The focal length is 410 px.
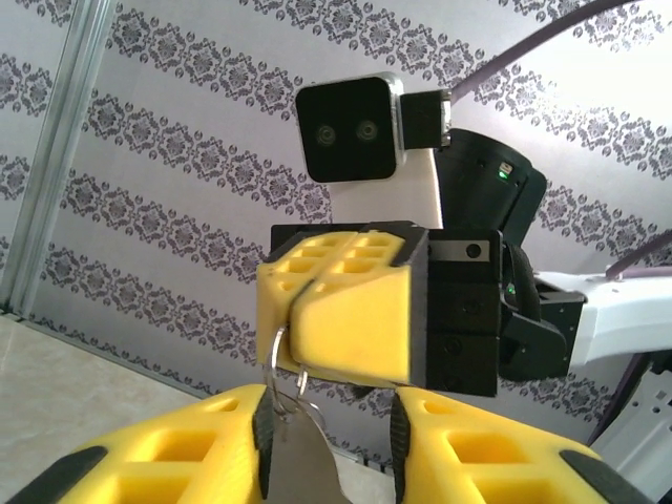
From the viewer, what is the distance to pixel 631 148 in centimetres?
62.2

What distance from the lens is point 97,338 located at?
2.370 ft

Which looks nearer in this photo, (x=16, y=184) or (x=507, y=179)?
(x=507, y=179)

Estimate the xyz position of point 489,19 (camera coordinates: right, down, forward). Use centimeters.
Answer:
(23.8, -34.9, 60.4)

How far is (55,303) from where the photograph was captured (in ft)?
2.352

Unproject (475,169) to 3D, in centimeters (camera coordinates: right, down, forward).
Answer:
(8.2, -4.8, 23.2)

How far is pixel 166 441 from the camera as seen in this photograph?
0.072m

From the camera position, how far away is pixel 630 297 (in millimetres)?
287

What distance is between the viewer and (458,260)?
0.572ft

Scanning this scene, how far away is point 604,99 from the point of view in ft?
2.010

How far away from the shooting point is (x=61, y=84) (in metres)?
0.629

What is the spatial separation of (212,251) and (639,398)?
0.588 m

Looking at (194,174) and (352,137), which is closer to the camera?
(352,137)

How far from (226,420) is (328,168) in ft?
0.415

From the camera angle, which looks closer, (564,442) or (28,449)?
(564,442)

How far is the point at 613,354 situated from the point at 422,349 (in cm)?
23.5

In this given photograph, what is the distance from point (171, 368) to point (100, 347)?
13.3 centimetres
